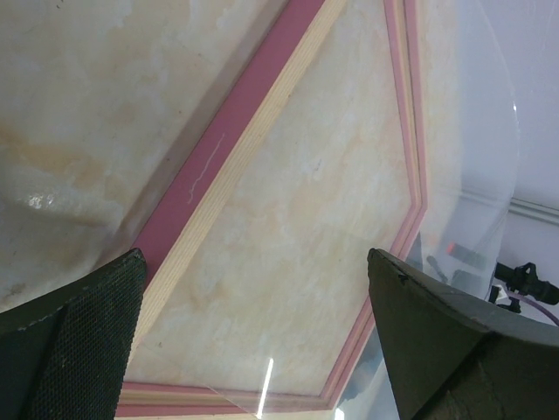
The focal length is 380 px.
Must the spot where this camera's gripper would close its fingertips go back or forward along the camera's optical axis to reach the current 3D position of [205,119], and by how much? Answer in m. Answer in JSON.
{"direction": "forward", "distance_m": 0.023}

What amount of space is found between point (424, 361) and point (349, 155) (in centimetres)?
23.5

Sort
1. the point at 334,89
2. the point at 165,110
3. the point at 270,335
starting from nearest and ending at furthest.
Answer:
the point at 165,110 < the point at 334,89 < the point at 270,335

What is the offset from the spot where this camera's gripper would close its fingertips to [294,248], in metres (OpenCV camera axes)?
(0.020, 0.010, 0.141)

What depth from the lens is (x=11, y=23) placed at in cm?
9.9

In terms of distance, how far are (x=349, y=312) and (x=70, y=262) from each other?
0.394 m

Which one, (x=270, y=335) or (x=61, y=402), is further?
(x=270, y=335)

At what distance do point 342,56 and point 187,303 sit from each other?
187 millimetres

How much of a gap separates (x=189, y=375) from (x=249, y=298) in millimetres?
62

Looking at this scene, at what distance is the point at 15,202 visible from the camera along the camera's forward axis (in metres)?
0.115

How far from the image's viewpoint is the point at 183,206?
15.9cm

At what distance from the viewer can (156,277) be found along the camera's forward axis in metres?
0.150

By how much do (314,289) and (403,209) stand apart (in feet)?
0.769

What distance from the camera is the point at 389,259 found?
13.0 centimetres

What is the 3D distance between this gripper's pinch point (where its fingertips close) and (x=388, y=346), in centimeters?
5.6

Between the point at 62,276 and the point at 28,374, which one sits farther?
the point at 62,276

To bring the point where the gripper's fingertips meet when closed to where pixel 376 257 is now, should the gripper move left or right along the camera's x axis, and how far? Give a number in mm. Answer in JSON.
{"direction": "right", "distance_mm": 44}

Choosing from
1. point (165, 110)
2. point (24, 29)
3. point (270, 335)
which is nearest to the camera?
point (24, 29)

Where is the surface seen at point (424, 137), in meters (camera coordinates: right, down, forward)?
(0.182, -0.091, 0.484)

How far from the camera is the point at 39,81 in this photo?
0.360 ft

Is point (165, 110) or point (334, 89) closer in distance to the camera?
point (165, 110)

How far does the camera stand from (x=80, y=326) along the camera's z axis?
3.57 inches

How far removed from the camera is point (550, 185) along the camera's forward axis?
2.629 ft

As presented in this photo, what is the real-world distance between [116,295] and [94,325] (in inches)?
0.65

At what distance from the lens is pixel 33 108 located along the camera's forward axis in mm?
111

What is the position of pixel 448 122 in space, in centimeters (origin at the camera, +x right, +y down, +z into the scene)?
(24.8, -13.0, 57.0)

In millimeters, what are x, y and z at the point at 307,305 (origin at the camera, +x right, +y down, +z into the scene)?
(25, 88, 351)
